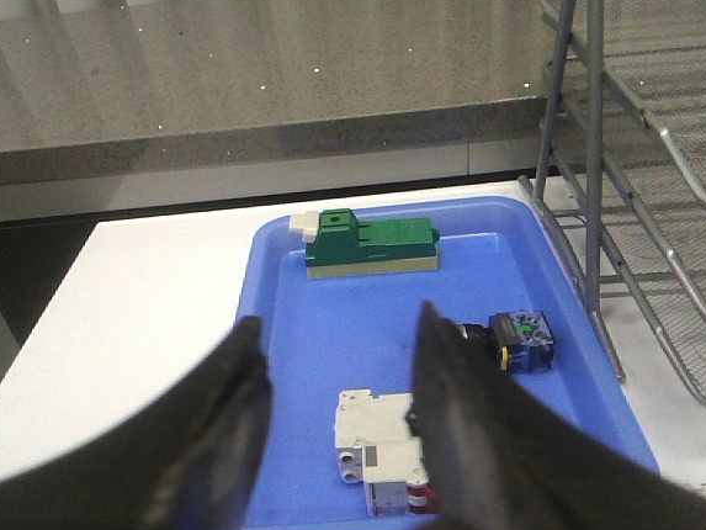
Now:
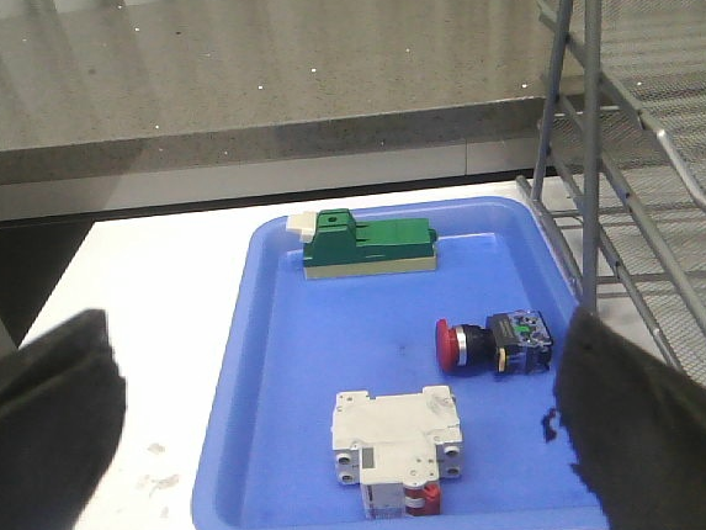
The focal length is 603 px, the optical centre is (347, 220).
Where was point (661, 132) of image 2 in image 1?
[663, 131]
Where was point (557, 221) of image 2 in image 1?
[559, 220]
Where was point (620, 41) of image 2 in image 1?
[622, 40]
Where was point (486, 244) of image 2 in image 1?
[488, 244]
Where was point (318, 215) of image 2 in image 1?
[320, 214]
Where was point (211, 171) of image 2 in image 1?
[214, 172]
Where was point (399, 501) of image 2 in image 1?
[402, 499]
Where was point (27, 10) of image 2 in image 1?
[30, 11]
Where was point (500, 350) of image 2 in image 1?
[503, 349]
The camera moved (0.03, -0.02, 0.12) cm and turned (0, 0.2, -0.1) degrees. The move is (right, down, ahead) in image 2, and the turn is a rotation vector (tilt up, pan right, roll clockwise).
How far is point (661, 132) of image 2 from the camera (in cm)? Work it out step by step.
Same point in image 1: (663, 131)
Lens distortion: small
Corrected for the turn = (663, 131) rotated by (0, -0.2, 0.1) degrees = (660, 132)
Parallax in x = 660 - 661 = -1 px, too small to triangulate
Depth: about 32.4 cm
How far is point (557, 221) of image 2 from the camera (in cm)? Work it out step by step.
Same point in image 1: (559, 220)
Lens distortion: small
Corrected for the turn = (559, 220) rotated by (0, -0.2, 0.1) degrees = (557, 220)
Parallax in y = 220 - 221 = -1 px, too small to triangulate
Depth: about 57.3 cm
